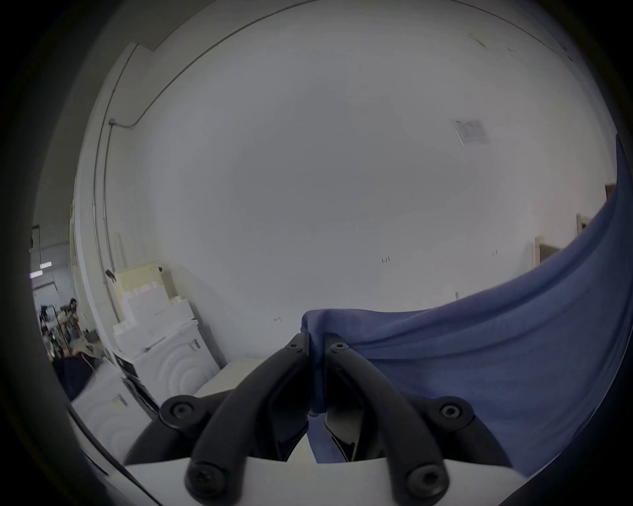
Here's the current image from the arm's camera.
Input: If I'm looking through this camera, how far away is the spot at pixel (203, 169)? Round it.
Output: Looks like 97 cm.
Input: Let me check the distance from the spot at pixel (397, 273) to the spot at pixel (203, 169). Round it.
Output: Around 128 cm.
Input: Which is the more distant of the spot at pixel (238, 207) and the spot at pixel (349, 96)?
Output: The spot at pixel (238, 207), by depth.
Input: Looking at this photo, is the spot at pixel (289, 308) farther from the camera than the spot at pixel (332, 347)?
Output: yes
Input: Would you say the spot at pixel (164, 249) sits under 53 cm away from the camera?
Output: no
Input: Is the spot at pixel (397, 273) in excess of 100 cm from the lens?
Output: no
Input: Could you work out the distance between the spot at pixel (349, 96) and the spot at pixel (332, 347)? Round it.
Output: Straight line: 106 cm.
